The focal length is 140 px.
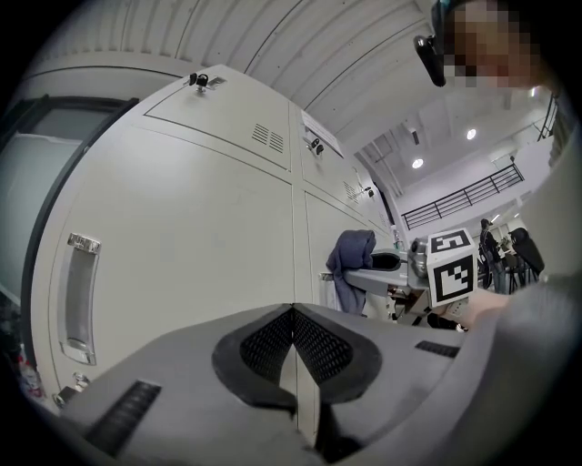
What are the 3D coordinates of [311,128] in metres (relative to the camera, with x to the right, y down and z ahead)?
(0.069, -0.359, 0.405)

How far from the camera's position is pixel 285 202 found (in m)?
0.206

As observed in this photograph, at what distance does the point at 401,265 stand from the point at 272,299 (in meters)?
0.193

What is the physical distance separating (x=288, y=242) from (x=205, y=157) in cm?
15.7

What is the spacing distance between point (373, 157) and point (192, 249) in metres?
5.225

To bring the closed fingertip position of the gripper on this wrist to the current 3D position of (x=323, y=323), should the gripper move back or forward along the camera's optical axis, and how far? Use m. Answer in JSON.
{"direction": "back", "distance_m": 0.038}

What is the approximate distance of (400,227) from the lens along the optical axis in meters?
3.934

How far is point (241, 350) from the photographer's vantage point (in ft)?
0.161

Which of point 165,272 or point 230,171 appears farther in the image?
point 230,171

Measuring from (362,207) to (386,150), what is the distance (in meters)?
4.890

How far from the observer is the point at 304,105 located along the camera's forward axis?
1.178 meters

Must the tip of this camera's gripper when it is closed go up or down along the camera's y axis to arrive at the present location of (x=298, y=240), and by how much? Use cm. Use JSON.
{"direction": "up", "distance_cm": 4.2}

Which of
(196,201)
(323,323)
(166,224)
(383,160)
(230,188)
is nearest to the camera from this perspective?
(323,323)

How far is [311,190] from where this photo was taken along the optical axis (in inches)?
10.40

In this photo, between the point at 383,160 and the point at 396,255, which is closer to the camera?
the point at 396,255

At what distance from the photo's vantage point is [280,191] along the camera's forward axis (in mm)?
208

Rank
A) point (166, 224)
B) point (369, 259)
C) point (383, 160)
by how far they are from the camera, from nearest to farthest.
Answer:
1. point (166, 224)
2. point (369, 259)
3. point (383, 160)

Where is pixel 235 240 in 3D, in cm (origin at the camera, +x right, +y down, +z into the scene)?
(-6.0, 0.9, 14.1)

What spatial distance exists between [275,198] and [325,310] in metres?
0.158

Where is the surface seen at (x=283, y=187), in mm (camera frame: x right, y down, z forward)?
(-13, -74, 216)

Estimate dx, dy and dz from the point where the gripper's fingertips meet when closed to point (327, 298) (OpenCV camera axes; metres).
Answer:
(0.048, 0.048, 0.087)

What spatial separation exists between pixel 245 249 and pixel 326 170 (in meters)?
0.308

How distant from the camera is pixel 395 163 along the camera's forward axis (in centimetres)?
376.3

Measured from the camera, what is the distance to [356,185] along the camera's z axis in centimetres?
47.3

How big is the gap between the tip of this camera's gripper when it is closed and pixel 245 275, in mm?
62

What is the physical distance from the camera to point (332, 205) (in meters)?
0.297

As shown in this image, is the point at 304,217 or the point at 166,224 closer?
the point at 166,224
